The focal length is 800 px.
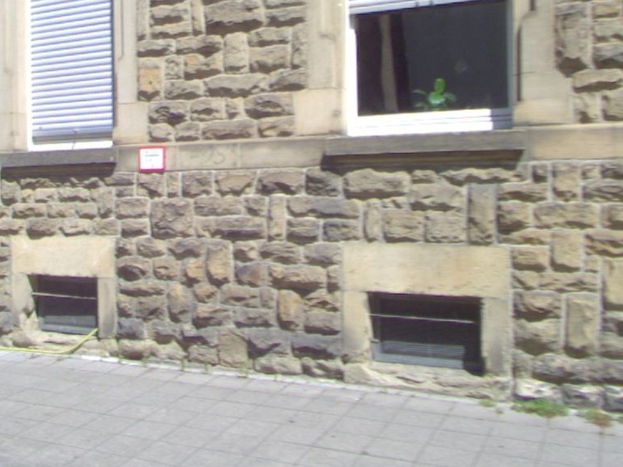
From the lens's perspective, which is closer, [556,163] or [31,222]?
[556,163]

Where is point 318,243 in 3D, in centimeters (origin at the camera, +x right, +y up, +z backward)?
(3, -7, -621)

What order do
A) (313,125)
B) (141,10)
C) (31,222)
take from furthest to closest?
(31,222)
(141,10)
(313,125)

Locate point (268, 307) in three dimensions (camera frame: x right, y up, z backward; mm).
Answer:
(-357, -561, -6361)

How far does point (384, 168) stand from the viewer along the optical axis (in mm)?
6001

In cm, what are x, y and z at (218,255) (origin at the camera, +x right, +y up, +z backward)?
(-75, -18, -642)

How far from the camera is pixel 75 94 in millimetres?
7159

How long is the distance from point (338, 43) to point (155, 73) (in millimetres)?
1559

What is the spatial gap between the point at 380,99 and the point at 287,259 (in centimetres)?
483

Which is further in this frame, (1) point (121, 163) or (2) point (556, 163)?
(1) point (121, 163)

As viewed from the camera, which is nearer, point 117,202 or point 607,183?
point 607,183

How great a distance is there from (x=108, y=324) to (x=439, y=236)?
290 centimetres

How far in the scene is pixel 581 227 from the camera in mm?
5611

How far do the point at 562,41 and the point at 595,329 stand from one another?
181cm

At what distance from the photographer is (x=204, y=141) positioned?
21.3 ft

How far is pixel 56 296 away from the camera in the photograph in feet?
23.5

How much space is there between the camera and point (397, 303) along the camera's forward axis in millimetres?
6181

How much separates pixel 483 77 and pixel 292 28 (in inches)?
273

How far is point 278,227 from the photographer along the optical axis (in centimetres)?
626

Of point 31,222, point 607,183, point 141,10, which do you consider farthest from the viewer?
point 31,222

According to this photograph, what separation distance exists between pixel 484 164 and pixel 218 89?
2119 millimetres

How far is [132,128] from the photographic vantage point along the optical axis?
674 centimetres

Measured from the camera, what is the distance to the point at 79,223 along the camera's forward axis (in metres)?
6.87
